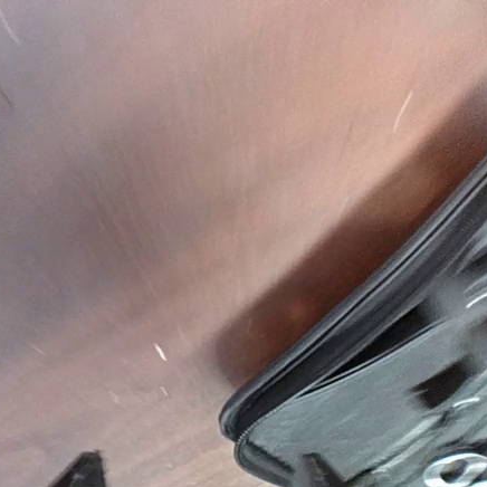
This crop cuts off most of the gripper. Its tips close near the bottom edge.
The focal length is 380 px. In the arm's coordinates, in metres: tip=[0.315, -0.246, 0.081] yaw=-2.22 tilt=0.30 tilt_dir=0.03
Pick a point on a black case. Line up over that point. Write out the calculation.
Black case: at (416, 382)
Spot straight below the gripper: (232, 360)
Offset right in the picture ≈ 0.085 m
Offset up in the picture ≈ -0.002 m
Picture right, in the arm's axes = (cos(yaw), sin(yaw)) = (cos(-2.22), sin(-2.22)) = (-0.605, -0.797)
Picture up, in the arm's axes = (-sin(yaw), cos(yaw)) = (0.797, -0.605)
Move = offset right × picture right + offset up × picture up = 0.085 × (-0.605, -0.797) + (-0.002) × (0.797, -0.605) = (-0.053, -0.067) m
Goal = tip + move = (0.315, -0.246) + (-0.053, -0.067) = (0.262, -0.313) m
Length of the move = √((-0.053)² + (-0.067)²) = 0.085 m
Lined up already (within 0.02 m)? 0.085 ≥ 0.02, so no
